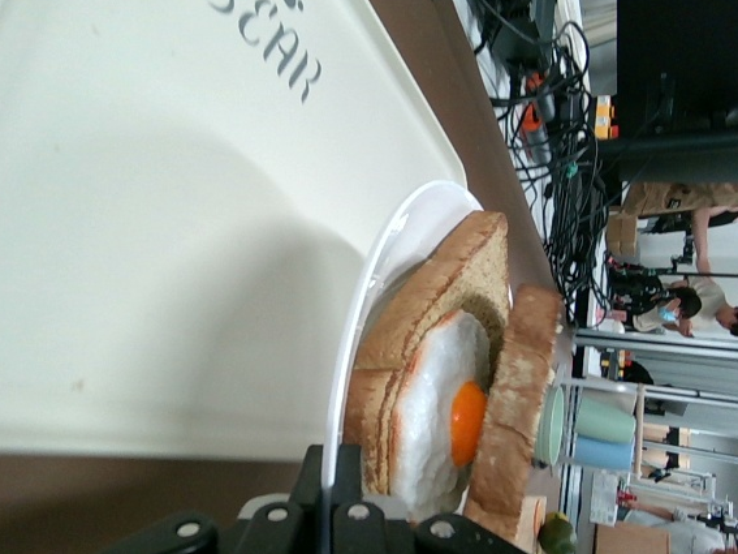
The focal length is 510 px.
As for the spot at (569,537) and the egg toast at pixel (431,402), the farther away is the spot at (569,537).
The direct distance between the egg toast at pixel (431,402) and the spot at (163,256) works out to 0.115 m.
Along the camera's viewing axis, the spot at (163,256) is 0.192 m out.
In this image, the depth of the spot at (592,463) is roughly 1.054 m.
